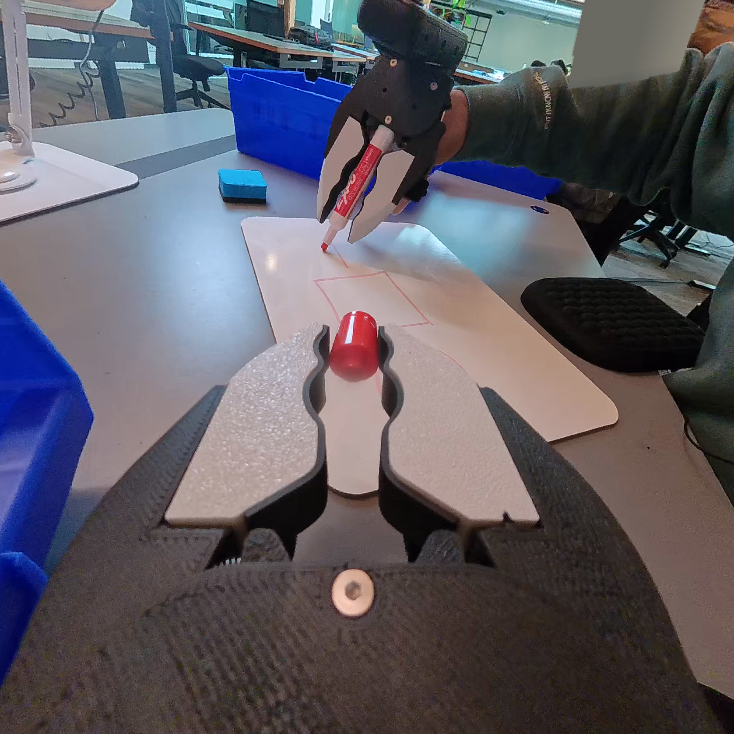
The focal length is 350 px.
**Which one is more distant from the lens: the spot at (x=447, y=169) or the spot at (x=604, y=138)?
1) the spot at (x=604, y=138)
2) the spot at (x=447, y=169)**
2) the spot at (x=447, y=169)

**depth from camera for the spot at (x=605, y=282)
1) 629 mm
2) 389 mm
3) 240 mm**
2) 389 mm

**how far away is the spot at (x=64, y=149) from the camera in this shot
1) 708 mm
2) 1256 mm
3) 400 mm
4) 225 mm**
3) 400 mm

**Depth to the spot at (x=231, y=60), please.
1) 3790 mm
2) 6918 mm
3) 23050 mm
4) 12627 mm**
1) 3790 mm

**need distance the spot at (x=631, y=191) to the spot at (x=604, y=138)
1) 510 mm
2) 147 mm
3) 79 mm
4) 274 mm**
3) 79 mm

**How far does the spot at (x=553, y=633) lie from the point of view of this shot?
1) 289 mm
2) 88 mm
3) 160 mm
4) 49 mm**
4) 49 mm

